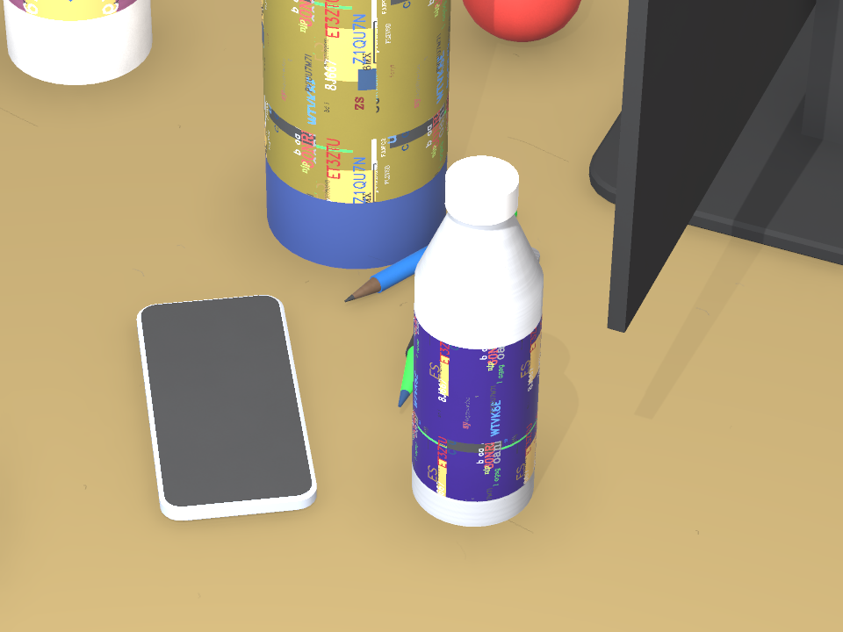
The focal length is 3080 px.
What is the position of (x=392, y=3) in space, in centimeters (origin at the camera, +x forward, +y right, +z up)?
(138.6, -1.3, 14.1)

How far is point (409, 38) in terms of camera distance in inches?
55.25

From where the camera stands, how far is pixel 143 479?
1.365 meters

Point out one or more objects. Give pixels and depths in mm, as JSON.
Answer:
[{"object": "bottle", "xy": [477, 353], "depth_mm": 1280}]

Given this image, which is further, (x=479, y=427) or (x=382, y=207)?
(x=382, y=207)

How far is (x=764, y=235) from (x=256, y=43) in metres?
0.304

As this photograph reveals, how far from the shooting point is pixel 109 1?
1.567 metres

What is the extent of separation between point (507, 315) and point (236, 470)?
0.161 metres

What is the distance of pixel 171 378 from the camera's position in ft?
4.609

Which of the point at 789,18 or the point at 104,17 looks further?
the point at 104,17

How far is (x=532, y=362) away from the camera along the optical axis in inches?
51.21

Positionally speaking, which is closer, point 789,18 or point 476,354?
point 476,354

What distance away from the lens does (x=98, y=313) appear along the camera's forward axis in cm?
145.2

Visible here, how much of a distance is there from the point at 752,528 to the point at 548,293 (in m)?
0.181

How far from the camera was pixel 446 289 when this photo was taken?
1269mm

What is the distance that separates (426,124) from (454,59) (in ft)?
0.584

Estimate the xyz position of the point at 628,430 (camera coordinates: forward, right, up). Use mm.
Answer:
(1394, 93, -52)

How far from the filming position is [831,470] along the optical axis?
1375 millimetres
